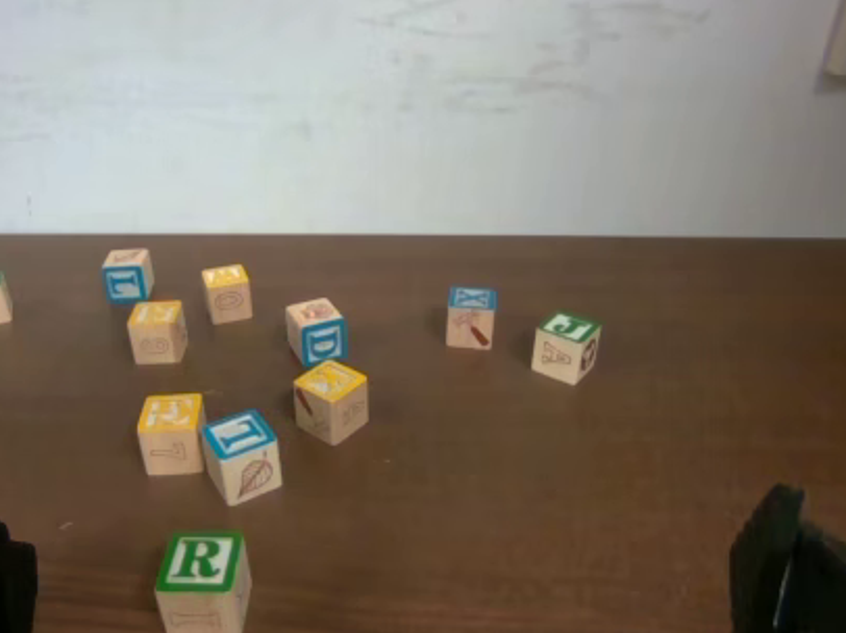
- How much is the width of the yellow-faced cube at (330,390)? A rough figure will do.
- About 0.04 metres.
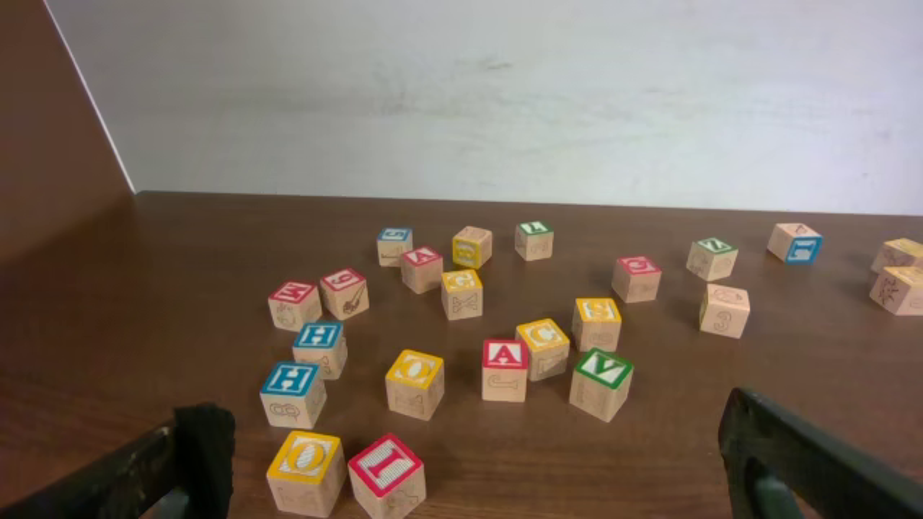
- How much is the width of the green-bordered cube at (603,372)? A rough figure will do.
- About 0.04 metres.
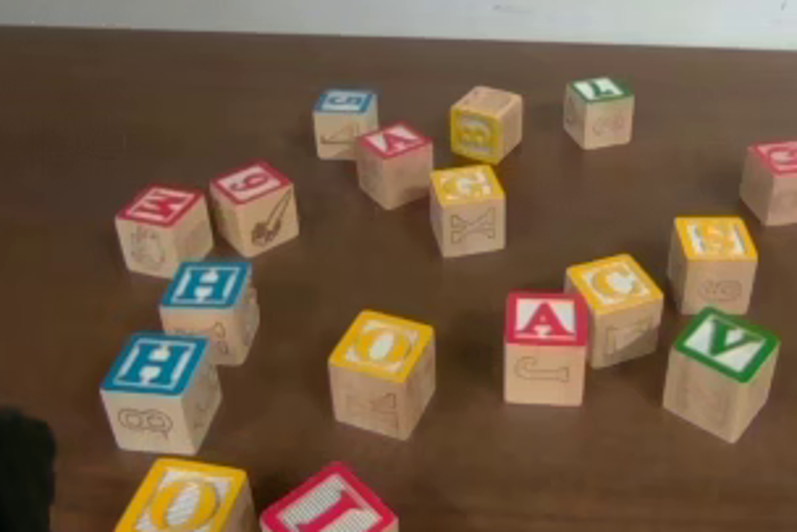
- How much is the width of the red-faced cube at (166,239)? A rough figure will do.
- About 0.04 metres.
